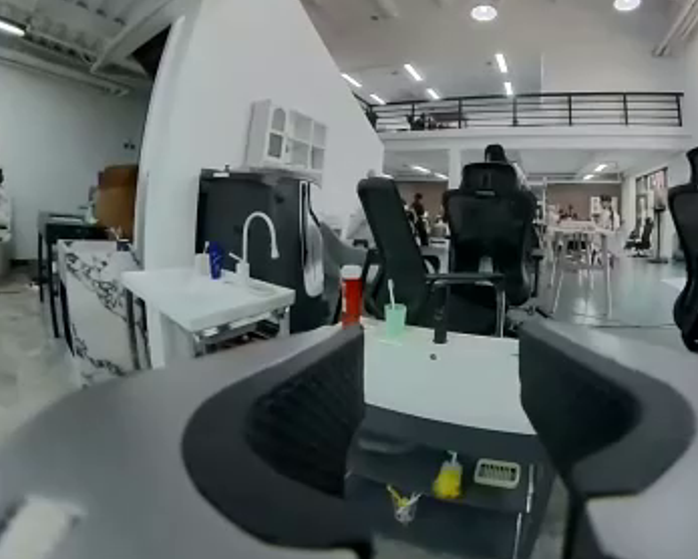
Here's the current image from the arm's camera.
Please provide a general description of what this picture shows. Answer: The picture shows a spacious, white-walled indoor workspace with office chairs, tables, a sink unit holding several small items, and an upper level with a railing, seen past the dark jaws of a gripper.
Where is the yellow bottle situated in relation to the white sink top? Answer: The yellow bottle is on a shelf beneath the white sink top.
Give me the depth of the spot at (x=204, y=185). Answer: 1.86 m
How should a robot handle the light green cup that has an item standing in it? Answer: It should grip the cup gently around its sides and keep it upright so that the item inside does not fall out.
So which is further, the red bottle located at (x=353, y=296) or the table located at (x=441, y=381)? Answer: the red bottle
